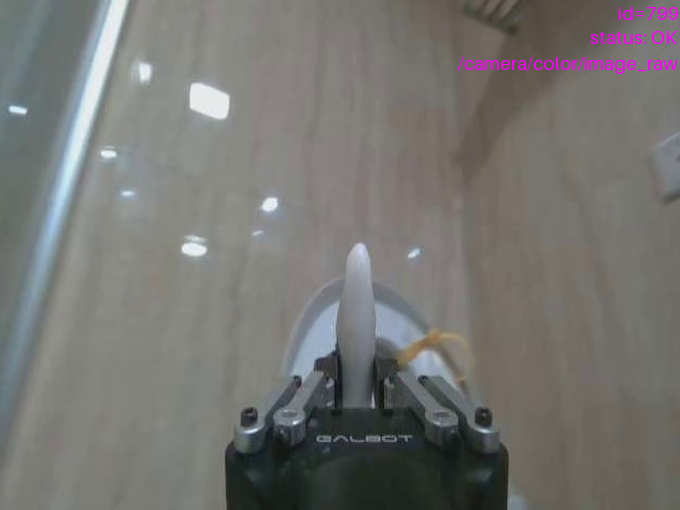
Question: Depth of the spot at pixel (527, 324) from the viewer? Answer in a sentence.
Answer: It's roughly 92.2 centimetres from the lens.

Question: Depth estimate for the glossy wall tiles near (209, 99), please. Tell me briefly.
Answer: Close to 97.7 centimetres.

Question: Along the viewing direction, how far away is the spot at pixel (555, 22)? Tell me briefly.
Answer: Looks like 106.4 centimetres.

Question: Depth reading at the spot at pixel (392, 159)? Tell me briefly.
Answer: Depth: 117.7 centimetres.

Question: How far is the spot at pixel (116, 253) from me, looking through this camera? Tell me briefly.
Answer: Roughly 77.7 centimetres from the viewpoint.

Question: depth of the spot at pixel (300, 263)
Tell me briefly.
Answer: About 93.6 centimetres.

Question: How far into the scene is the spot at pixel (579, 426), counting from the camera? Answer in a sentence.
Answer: Its depth is about 76.0 centimetres.

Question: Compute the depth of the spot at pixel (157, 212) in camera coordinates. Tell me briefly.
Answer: 83.5 centimetres or so.

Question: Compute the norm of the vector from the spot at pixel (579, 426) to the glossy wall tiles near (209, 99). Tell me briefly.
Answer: Somewhere around 110.1 centimetres.

